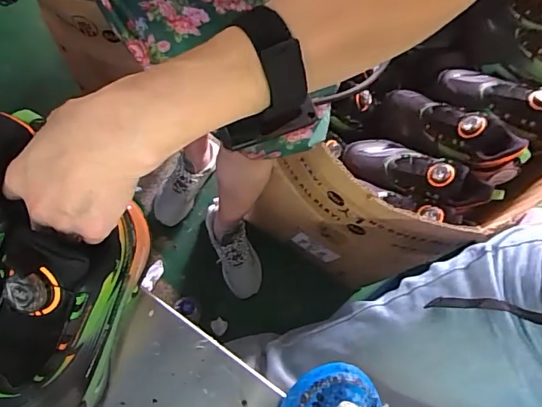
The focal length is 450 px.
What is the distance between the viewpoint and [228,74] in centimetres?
26.7

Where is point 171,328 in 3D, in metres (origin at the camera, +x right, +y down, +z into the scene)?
(-0.093, 0.116, 0.392)

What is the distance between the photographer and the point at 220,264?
111.4cm

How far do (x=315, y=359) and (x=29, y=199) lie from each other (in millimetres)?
528

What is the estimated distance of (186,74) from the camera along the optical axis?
259 millimetres

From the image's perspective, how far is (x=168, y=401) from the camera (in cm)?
37.2

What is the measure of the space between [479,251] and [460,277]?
4.2cm

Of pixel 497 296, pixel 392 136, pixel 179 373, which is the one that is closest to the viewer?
pixel 179 373

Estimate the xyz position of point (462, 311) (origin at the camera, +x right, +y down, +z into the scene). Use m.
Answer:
(0.227, 0.136, 0.581)

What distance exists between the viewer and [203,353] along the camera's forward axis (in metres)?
0.39

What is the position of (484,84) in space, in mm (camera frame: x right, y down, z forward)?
(371, -205, 916)

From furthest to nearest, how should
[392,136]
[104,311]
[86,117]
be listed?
[392,136] > [104,311] > [86,117]

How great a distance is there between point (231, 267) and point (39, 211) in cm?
85.1

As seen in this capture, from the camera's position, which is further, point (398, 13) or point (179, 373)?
point (179, 373)

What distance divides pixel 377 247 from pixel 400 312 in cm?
21.3

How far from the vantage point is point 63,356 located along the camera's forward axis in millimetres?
298

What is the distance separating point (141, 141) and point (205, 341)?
0.21 m

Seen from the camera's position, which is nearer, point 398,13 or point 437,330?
point 398,13

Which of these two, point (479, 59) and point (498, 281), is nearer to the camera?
point (498, 281)

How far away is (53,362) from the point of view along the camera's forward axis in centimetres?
29.4

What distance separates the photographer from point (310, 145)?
673 mm

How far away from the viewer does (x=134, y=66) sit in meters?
1.00

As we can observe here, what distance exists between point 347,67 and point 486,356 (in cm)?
42.8
